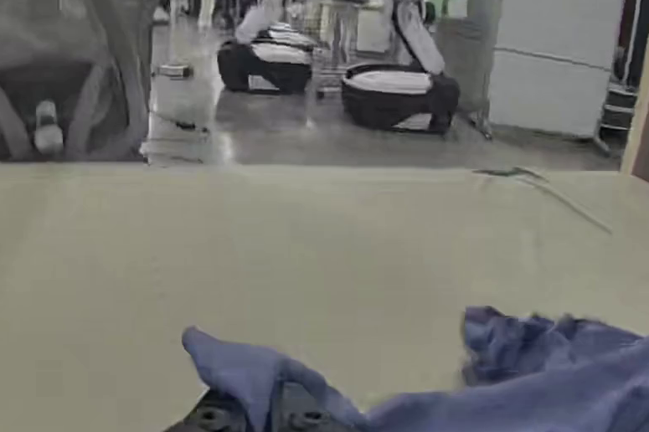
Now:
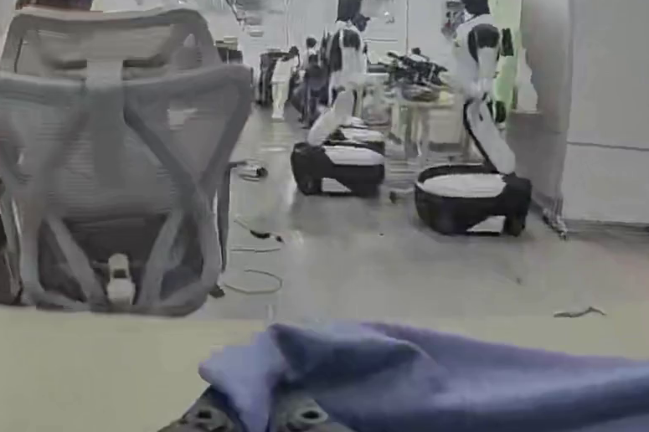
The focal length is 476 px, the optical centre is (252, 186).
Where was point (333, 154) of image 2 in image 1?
[261, 52]
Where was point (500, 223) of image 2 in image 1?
[426, 120]
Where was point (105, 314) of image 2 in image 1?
[34, 164]
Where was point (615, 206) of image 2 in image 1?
[542, 115]
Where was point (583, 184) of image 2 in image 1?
[510, 91]
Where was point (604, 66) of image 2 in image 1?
out of view
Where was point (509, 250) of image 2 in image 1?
[434, 146]
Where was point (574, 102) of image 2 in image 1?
[505, 10]
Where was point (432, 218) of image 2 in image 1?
[358, 113]
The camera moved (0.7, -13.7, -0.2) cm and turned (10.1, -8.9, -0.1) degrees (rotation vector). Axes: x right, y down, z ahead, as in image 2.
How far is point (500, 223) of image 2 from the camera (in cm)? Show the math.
Match in image 1: (426, 120)
Lens distortion: too large to triangulate
Depth ~ 255.5 cm
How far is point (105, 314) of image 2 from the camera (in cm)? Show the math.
Match in image 1: (34, 164)
Lens distortion: too large to triangulate
Depth ~ 85.4 cm
